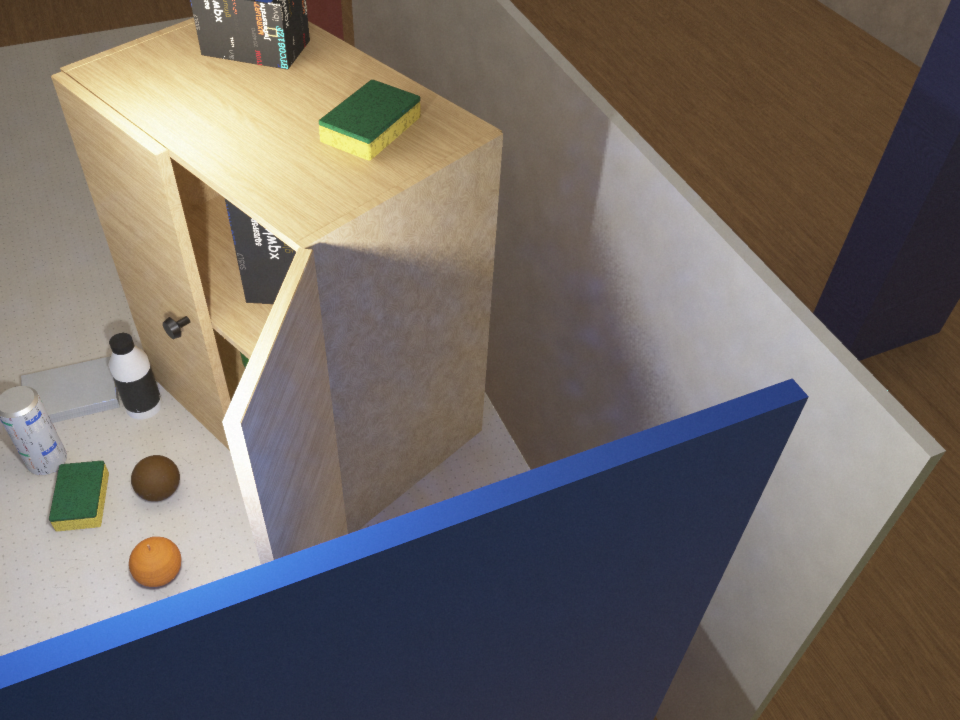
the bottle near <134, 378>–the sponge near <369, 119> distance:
56.6cm
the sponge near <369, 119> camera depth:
91.4cm
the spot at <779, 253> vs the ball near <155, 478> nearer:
the ball near <155, 478>
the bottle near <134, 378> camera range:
125.1cm
